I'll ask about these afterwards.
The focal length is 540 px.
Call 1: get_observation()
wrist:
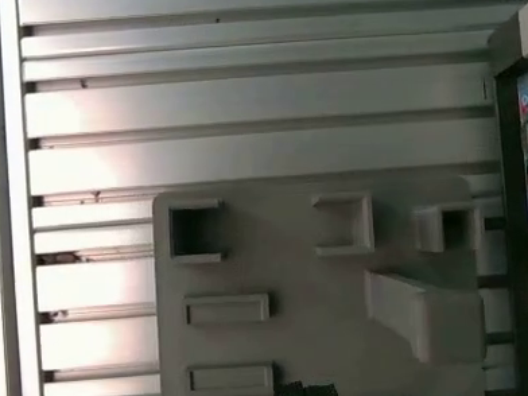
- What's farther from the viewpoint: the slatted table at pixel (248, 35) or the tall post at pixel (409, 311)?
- Probably the slatted table.
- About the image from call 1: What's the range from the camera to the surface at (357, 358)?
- Maybe 14.0 in.
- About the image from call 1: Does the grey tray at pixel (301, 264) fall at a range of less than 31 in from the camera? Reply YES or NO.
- YES
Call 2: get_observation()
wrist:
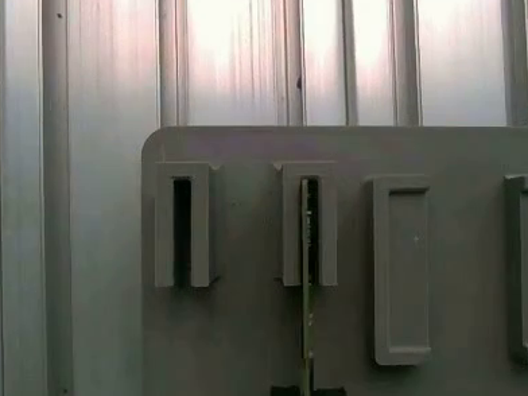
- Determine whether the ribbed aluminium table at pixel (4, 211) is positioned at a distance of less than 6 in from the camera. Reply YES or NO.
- NO
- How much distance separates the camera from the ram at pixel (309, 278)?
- Its depth is about 6.1 in.
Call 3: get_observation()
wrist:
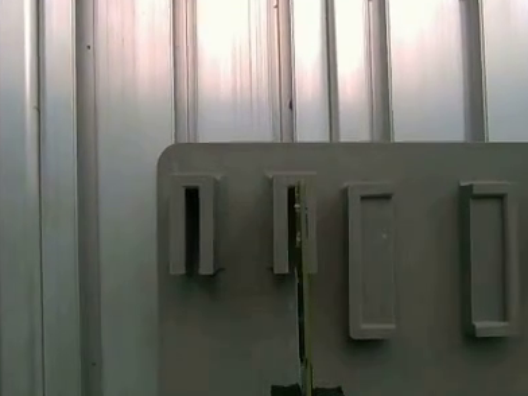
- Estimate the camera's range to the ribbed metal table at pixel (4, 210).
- 8.5 in, roughly.
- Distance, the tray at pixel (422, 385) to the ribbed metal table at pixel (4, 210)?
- approx 7.1 in
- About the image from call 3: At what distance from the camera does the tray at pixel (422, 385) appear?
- Somewhere near 8.2 in.
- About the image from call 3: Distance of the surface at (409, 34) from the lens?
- The camera is 8.7 in from the surface at (409, 34).
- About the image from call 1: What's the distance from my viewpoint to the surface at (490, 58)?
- Roughly 14.1 in.
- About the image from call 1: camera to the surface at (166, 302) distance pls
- About 14.0 in from the camera.
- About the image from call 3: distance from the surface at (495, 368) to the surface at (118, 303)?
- Around 6.0 in, point to point.
